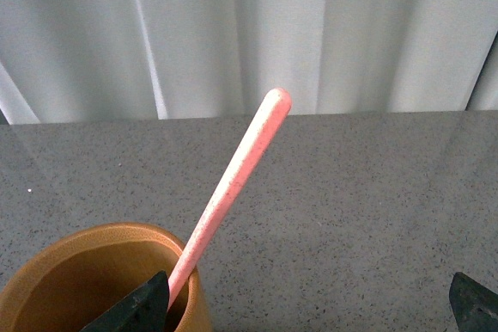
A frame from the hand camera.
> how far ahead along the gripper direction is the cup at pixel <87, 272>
Approx. 5 centimeters.
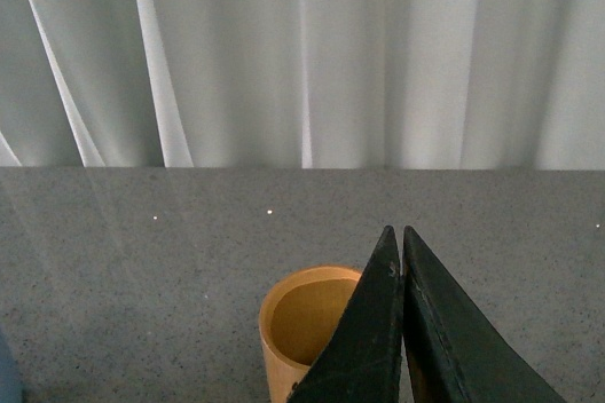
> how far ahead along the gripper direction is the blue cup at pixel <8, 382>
Approx. 13 centimeters.
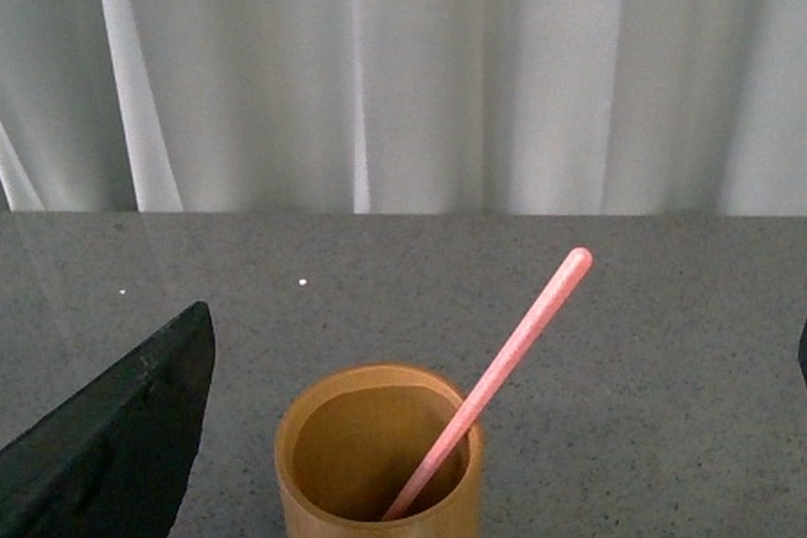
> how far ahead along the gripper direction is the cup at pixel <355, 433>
Approx. 14 centimeters.
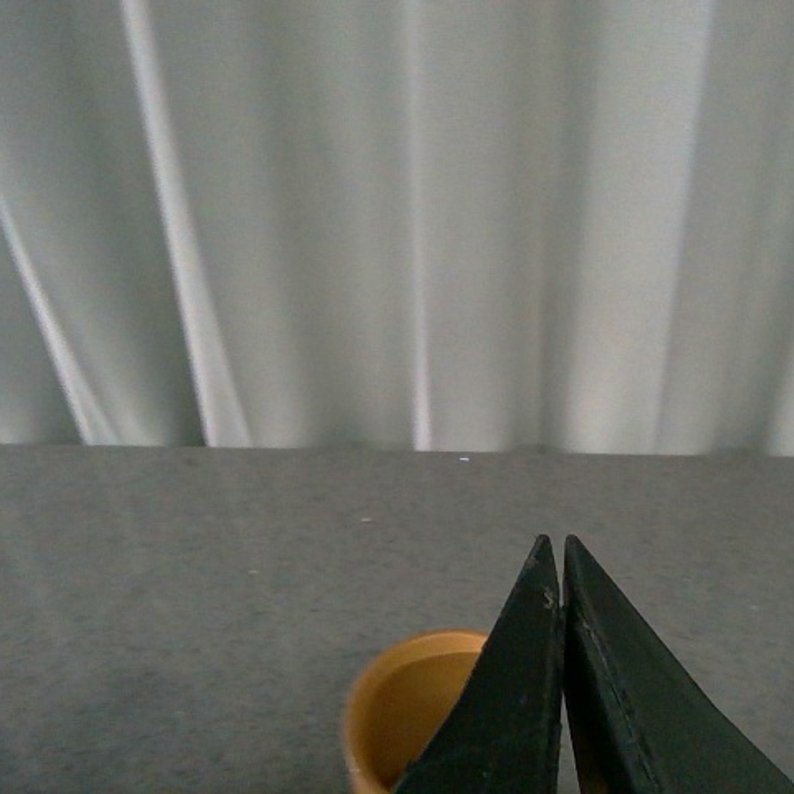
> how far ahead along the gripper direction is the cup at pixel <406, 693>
Approx. 11 centimeters.
